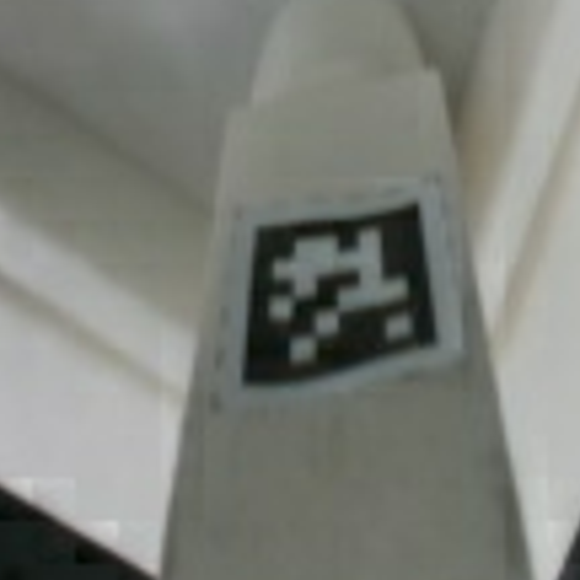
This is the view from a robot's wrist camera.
The actual distance between the spot at [244, 126] and the leg at [341, 373] is close to 0.039 meters.
Measured from the camera, the closer of the leg at [341, 373] and the spot at [512, 330] is the leg at [341, 373].
Between the spot at [383, 534] and the spot at [244, 126], the one that lies farther from the camera is the spot at [244, 126].
The front-to-back separation from the spot at [426, 453] back to the spot at [190, 249] is 0.073 meters.
Seen from the camera, the spot at [29, 249] lies at a depth of 0.136 meters.
From the lens, the spot at [459, 147] is about 0.151 meters away.
